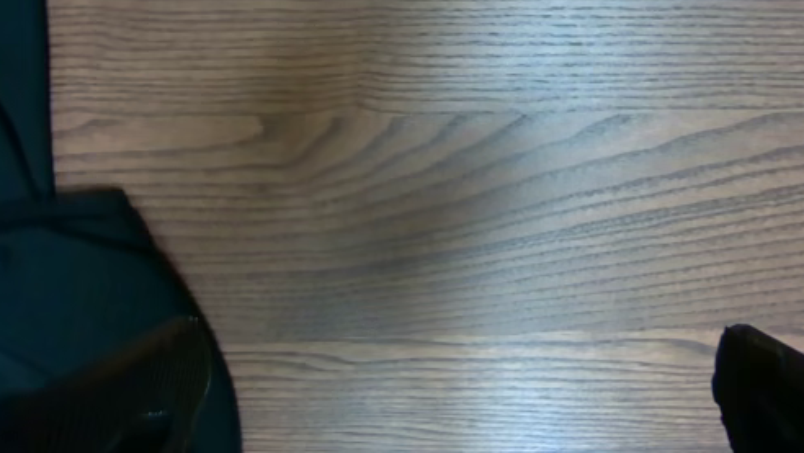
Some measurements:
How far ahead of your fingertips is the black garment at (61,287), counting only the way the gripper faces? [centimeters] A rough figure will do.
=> about 14 cm
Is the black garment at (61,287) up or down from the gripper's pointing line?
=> down
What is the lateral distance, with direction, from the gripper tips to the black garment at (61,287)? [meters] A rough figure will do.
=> 0.20 m to the left
